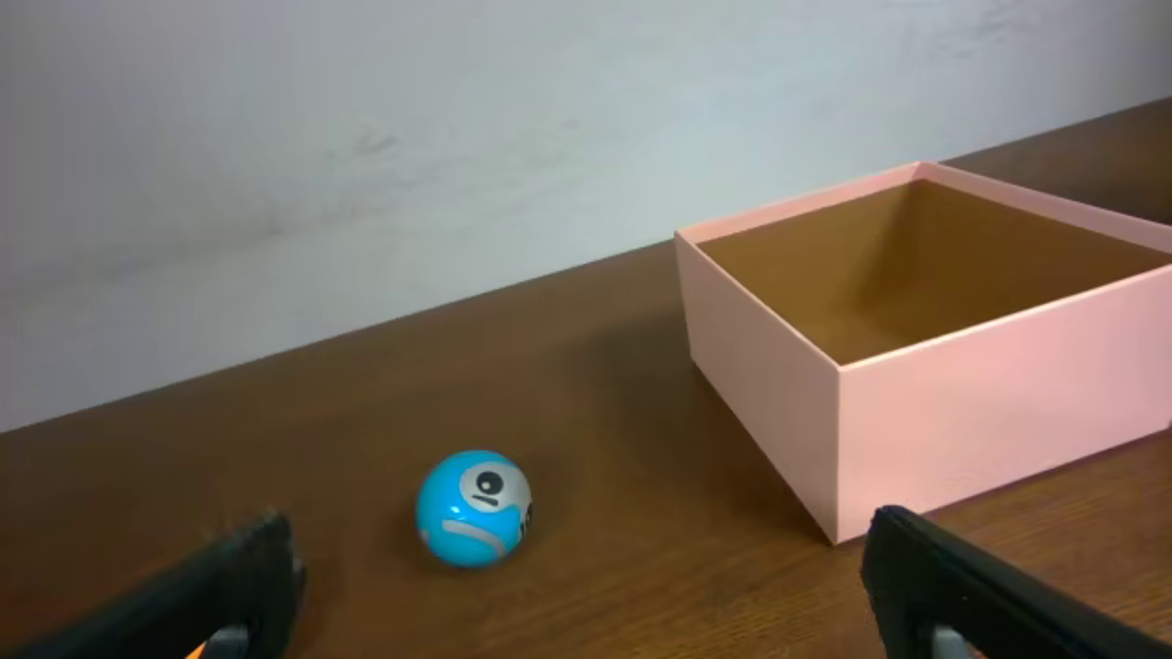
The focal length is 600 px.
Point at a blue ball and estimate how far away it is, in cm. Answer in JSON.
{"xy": [473, 502], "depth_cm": 28.6}
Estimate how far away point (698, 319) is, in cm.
40.1
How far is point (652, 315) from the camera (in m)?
0.513
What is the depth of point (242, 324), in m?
0.581
